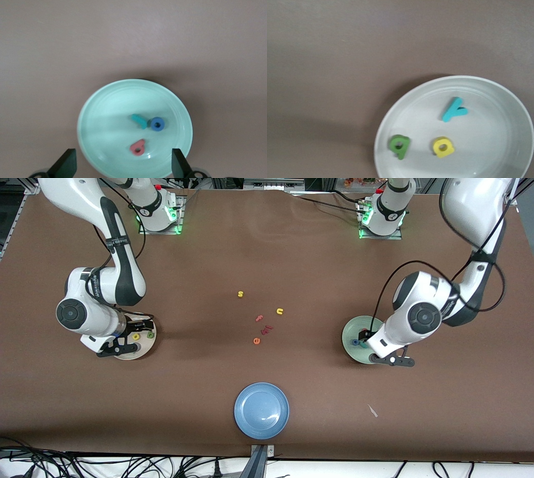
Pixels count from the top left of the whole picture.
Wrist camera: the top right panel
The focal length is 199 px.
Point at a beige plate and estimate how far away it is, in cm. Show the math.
Pixel: (505, 161)
Edges: (374, 162), (533, 128)
Size in pixels = √((533 − 374)² + (162 − 128)²) = 163 px
True size ≈ 19.6 cm
Depth = focal length × true size ÷ size in pixels = 199 × 19.6 ÷ 163 = 23.9 cm
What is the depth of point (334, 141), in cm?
26.6
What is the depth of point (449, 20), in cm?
21.9
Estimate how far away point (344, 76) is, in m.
0.238
